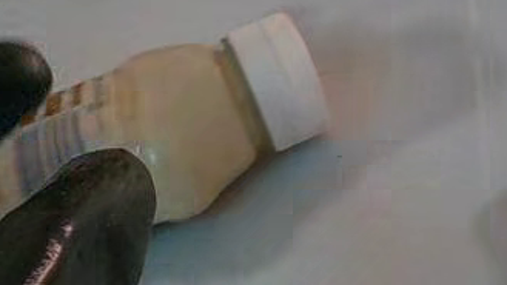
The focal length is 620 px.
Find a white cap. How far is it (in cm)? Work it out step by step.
Pixel: (270, 50)
Opposite edges: (255, 22), (309, 138)
Size in the image = √((309 - 255)² + (138 - 22)²) = 128 px
Real size ≈ 3.8 cm
Distance = focal length × real size / size in the image = 620 × 3.8 / 128 = 18.4 cm
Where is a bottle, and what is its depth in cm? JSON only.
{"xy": [198, 110], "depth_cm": 17.3}
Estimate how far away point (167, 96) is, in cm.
17.3
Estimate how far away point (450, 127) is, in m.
0.177
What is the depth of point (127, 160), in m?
0.100
